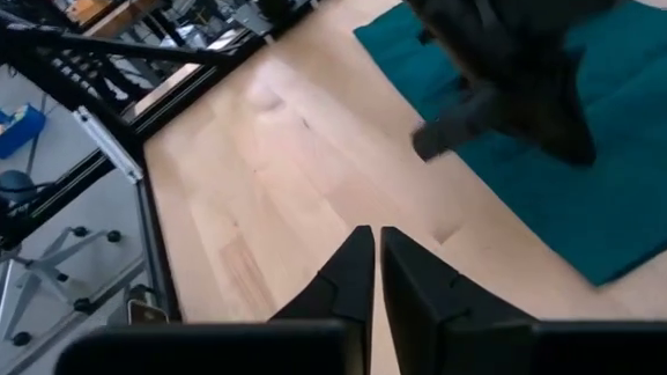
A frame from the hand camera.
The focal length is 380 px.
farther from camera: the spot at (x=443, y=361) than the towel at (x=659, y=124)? No.
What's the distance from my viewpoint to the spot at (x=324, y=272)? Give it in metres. 0.075
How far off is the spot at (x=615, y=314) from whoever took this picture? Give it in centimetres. 22.0
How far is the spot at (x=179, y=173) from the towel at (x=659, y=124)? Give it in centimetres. 56.0
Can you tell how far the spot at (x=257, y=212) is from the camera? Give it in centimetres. 43.2
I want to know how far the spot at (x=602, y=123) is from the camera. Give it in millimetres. 294
